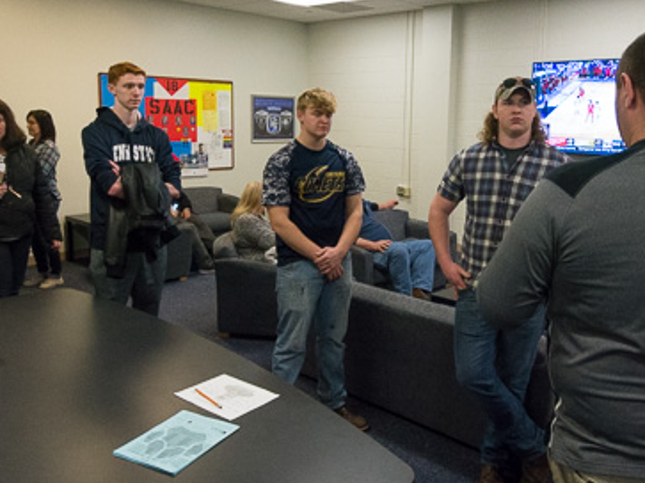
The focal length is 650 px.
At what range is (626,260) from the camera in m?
1.17

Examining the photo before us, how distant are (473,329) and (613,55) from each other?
4.98 m

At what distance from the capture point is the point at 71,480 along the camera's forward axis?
127 centimetres

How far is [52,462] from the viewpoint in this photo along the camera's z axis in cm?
134

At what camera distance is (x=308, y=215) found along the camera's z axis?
2.84 m

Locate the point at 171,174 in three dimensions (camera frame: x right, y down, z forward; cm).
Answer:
(-79, -35, 333)

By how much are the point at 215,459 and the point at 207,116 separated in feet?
21.3

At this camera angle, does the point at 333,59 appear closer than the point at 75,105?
No

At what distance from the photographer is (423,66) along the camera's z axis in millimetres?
7511

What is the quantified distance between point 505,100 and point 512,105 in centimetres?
3

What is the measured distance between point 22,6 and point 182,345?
506cm

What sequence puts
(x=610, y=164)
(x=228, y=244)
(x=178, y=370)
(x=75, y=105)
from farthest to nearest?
(x=75, y=105) > (x=228, y=244) > (x=178, y=370) > (x=610, y=164)

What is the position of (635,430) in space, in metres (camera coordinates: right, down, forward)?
(0.56, 0.34, 1.20)

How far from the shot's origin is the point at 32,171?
338cm

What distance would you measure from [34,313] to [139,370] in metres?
0.76

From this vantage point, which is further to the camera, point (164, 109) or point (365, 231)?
point (164, 109)

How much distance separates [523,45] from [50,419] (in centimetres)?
653

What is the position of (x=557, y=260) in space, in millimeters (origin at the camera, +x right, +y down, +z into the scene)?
(445, 35, 1257)

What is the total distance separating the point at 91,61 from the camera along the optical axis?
6.34 m

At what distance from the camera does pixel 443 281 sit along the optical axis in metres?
5.45

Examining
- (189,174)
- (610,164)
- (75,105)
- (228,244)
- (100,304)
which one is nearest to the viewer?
(610,164)

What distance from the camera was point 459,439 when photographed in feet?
9.70

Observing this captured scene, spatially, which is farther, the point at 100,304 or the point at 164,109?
the point at 164,109
